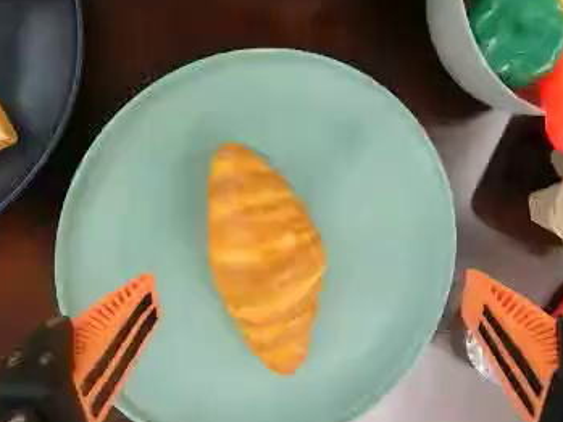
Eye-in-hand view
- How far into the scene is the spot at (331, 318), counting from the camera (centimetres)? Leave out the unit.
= 27.1
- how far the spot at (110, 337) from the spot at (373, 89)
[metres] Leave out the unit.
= 0.208
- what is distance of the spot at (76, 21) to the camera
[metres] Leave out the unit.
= 0.207
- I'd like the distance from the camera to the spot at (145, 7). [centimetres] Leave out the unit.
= 23.5
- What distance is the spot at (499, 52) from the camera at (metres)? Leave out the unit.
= 0.225
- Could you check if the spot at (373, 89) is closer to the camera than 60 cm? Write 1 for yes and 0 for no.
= 1
